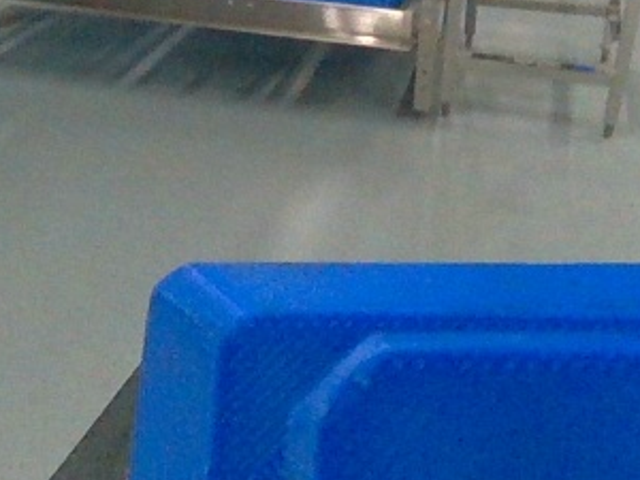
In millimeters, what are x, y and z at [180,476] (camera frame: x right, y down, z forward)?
(-10, 17, 65)

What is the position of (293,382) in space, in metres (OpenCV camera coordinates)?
(-0.002, 0.011, 0.067)

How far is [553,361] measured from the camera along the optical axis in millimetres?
64

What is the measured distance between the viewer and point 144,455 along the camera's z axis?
0.068 m

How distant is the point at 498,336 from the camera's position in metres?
0.065

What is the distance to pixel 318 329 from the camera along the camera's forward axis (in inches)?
2.59

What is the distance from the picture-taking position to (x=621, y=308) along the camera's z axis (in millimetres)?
67

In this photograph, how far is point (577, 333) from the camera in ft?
0.214

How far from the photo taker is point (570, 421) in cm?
6.4

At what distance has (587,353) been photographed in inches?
2.54

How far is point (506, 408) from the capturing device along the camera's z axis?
0.064 metres
